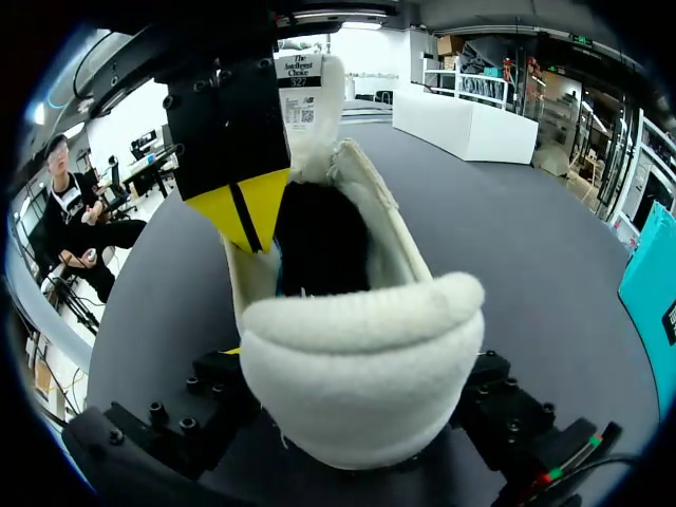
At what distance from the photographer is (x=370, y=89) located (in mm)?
3047

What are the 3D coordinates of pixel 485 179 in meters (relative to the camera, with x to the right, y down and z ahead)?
(0.250, -0.154, 0.348)

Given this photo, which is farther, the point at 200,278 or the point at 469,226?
the point at 469,226

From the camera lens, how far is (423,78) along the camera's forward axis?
11.038ft

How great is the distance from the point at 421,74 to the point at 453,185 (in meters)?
5.00

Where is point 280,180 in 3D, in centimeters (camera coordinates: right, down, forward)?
(-2.6, -2.8, 7.1)

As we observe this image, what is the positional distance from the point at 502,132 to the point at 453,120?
129 mm

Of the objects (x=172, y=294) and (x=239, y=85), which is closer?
(x=239, y=85)

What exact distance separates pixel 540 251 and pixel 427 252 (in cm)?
16.0

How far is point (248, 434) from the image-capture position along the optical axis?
0.310ft

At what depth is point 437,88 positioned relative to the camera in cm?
318.1

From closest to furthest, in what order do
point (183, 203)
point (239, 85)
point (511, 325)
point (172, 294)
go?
point (239, 85) < point (511, 325) < point (172, 294) < point (183, 203)

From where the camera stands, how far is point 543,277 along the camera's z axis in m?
0.17

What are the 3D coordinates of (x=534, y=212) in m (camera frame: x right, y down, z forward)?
(0.298, -0.078, 0.269)

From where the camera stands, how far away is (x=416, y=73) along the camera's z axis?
10.792ft

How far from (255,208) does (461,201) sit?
0.940 ft

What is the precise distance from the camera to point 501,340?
0.443 ft

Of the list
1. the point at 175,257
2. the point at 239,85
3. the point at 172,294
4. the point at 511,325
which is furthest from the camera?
the point at 175,257

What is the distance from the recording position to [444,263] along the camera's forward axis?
196 mm

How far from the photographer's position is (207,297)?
17.3 centimetres

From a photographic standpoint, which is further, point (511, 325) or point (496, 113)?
point (496, 113)

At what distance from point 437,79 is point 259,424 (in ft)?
18.13

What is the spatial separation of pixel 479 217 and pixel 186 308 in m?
0.35
